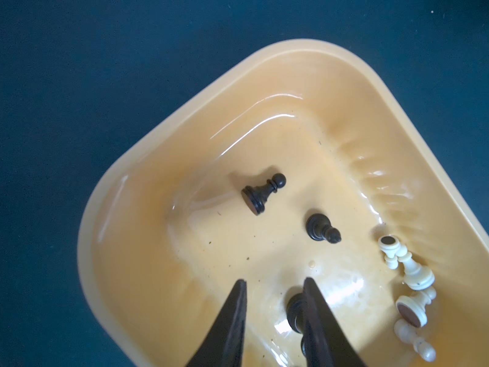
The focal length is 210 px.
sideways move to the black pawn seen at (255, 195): 0.5 in left.
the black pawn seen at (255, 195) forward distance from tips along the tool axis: 2.2 in.
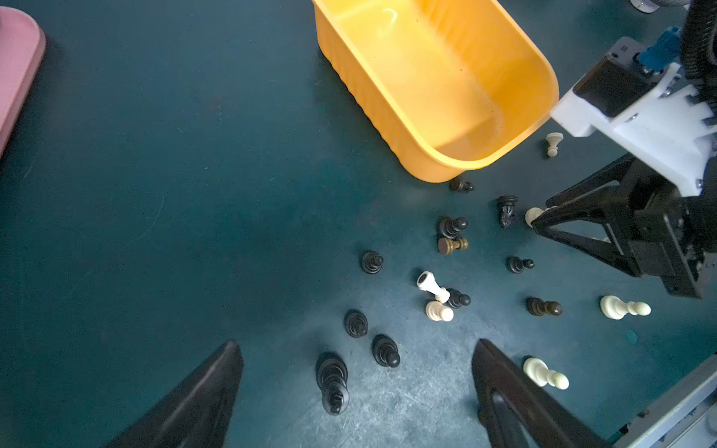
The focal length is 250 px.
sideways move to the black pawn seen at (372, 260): 0.5 in right.
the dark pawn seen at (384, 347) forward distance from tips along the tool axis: 3.0 in.
